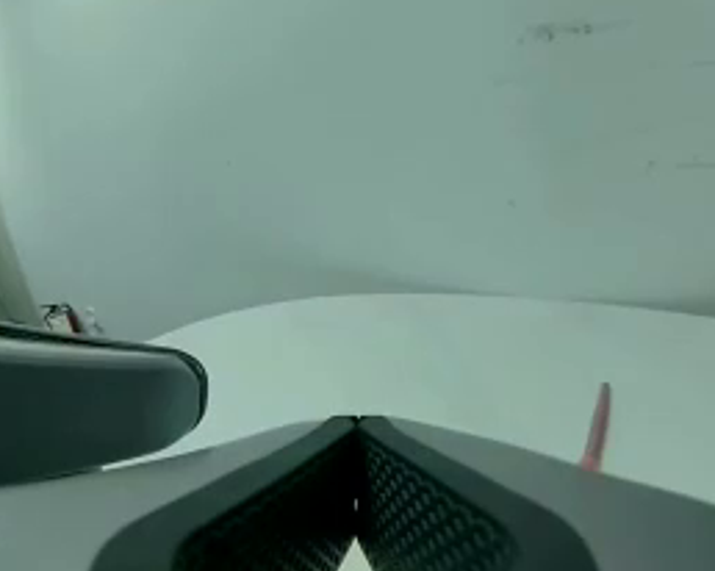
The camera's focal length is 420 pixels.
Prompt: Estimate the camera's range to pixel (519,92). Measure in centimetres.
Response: 40.5 cm.

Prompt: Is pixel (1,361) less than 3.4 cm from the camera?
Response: No.

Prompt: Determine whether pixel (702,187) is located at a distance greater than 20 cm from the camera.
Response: Yes.

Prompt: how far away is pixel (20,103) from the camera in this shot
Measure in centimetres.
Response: 130.3 cm.

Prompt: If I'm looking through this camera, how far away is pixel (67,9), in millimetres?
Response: 863 mm.

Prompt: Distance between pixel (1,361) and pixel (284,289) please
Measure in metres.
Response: 0.706 m.

